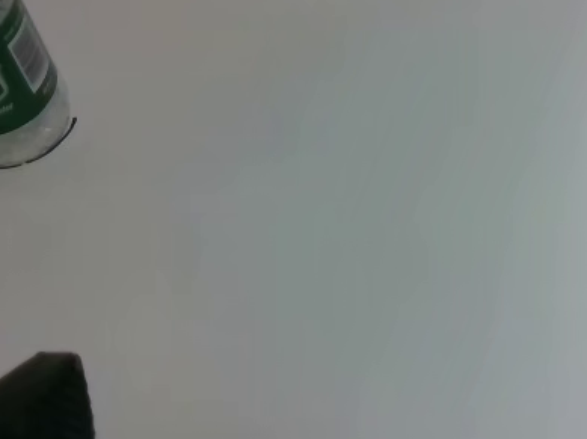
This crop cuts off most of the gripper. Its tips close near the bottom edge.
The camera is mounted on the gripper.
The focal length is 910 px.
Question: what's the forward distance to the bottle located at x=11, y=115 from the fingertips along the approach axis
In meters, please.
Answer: Still 0.295 meters.

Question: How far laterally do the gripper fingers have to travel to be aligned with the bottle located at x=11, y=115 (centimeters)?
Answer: 18.9 centimeters to the left, roughly.

